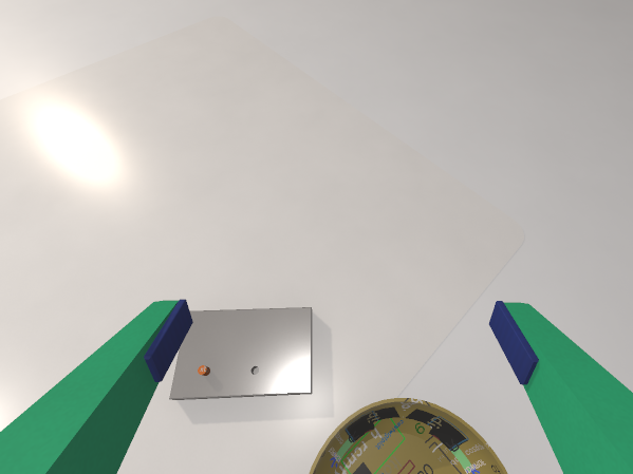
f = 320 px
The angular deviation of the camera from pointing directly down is 28 degrees.
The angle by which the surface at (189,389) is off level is 0 degrees.
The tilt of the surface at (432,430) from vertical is 41 degrees.
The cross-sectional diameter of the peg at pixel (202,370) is 4 mm.
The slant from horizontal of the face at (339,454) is 49 degrees.
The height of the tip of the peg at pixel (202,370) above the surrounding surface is 6 mm.
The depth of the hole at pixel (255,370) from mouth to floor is 6 mm.
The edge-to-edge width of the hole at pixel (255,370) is 4 mm.
